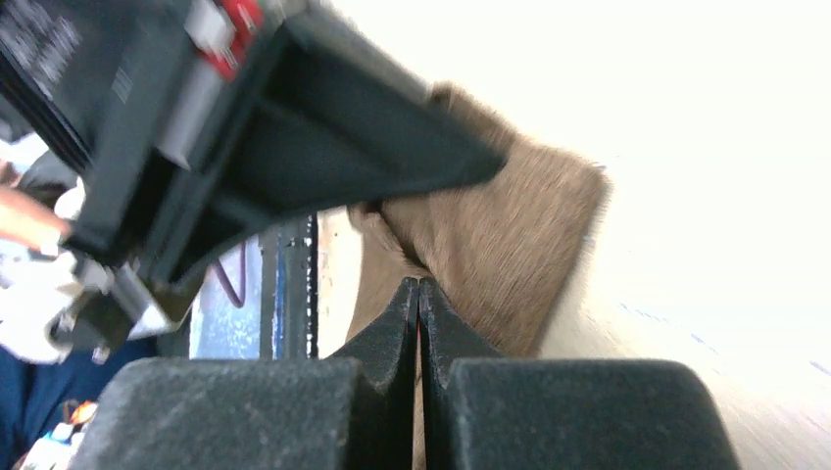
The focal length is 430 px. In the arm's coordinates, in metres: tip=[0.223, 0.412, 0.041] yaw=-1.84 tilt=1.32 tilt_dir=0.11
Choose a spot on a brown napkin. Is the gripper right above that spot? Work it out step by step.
Brown napkin: pixel (489, 237)
Spot straight below the gripper: (471, 289)
Gap right in the image ≈ 0.024 m
Gap up in the image ≈ 0.014 m
Image right, in the arm's axes = (cos(yaw), sin(yaw)) = (cos(-1.84), sin(-1.84)) = (-0.266, -0.964)
Image up, in the arm's axes = (-sin(yaw), cos(yaw)) = (0.964, -0.266)
Move = gap right × image right + gap up × image up = 0.024 × (-0.266, -0.964) + 0.014 × (0.964, -0.266) = (0.007, -0.027) m
New position = tip + move = (0.223, 0.412) + (0.007, -0.027) = (0.230, 0.385) m
Distance to move = √(0.007² + (-0.027)²) = 0.028 m
Lined up (within 0.02 m)? 0.028 ≥ 0.02, so no
